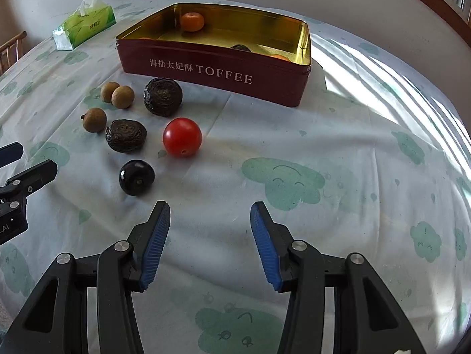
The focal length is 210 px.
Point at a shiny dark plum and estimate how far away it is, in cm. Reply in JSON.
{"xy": [137, 177], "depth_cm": 13.7}
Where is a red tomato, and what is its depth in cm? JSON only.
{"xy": [182, 137], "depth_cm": 15.1}
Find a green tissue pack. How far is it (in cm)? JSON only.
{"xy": [84, 23], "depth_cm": 31.5}
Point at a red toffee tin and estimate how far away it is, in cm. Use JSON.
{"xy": [211, 74], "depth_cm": 20.7}
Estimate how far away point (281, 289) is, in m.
0.059
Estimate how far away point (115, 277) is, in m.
0.056
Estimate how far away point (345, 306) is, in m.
0.045
